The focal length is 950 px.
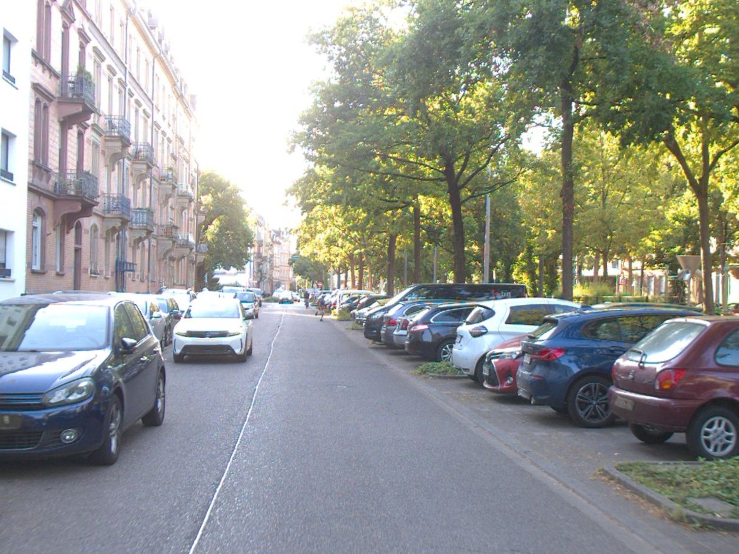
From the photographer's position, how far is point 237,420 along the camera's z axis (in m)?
11.7

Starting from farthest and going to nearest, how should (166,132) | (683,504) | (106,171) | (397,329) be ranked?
(166,132)
(106,171)
(397,329)
(683,504)

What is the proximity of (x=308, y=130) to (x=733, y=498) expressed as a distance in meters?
26.9

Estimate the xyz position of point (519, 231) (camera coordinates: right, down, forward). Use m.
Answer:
(9.92, -2.91, 63.02)

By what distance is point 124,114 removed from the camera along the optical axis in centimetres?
5133

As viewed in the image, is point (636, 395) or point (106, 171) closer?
point (636, 395)

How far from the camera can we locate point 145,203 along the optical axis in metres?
59.6

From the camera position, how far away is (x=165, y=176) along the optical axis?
222 feet

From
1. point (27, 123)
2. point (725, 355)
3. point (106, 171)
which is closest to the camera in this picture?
point (725, 355)

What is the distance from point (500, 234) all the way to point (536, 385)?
53458 mm

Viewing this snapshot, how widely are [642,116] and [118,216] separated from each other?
32747mm

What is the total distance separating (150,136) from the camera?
60445 millimetres

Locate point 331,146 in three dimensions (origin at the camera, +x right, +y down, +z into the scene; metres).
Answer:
(-1.35, -4.44, 34.04)

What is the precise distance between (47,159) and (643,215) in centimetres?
2781

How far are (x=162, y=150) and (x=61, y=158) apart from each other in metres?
28.9

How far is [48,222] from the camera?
35.7 m

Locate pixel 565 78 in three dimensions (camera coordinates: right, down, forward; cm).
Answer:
(415, -401, 2023)

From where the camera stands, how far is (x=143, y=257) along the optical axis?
5937 cm

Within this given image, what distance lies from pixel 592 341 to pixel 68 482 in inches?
267

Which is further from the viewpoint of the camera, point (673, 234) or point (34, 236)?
point (673, 234)

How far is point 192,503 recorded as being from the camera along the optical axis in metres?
7.00

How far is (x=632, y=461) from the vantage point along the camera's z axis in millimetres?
8709

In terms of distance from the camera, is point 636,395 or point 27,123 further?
point 27,123
